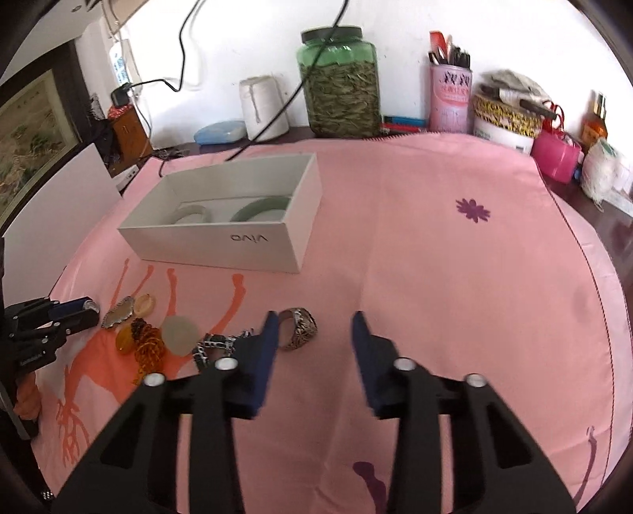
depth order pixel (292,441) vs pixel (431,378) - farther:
pixel (292,441)
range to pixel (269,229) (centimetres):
14.1
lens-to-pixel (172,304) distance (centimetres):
16.7
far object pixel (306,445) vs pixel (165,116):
pixel (165,116)
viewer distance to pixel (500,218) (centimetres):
17.2
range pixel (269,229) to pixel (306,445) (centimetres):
12.1
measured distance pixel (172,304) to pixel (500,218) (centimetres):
29.0
